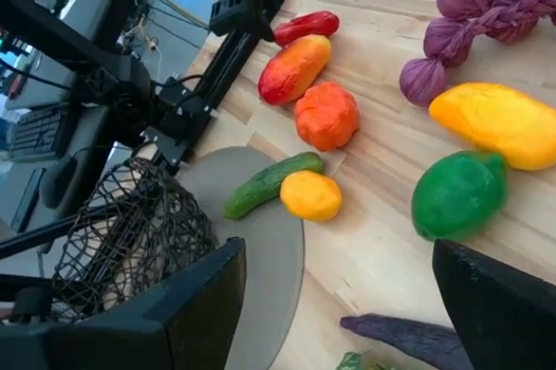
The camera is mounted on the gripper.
If the rule is 'grab the cucumber at pixel (x=267, y=183) unless it is closer to the camera than the green fruit at pixel (x=458, y=196)', should the cucumber at pixel (x=267, y=183) be grabbed?
Yes.
If a tracker's offset is estimated x minus true x (rightward positive), and it put the estimate on the green fruit at pixel (x=458, y=196) when the truth was the lemon at pixel (x=310, y=196), is the offset negative or positive?
Positive.
With a dark bar growing down from the image's top, would the cucumber at pixel (x=267, y=183) stay uncovered longer than the orange tomato at pixel (x=326, y=114)?
Yes.
Which of the green fruit at pixel (x=458, y=196) or the cucumber at pixel (x=267, y=183) could be slid right, as the camera sees it, without getting any closer to the other?
The green fruit.
If a crop box centered on the orange tomato at pixel (x=326, y=114) were slid until it was centered on the yellow pepper at pixel (x=505, y=126), would it slide right or left?
Right.
Compared with the orange tomato at pixel (x=326, y=114), which side edge of the frame is the yellow pepper at pixel (x=505, y=126) farther from, right or left?
Left.
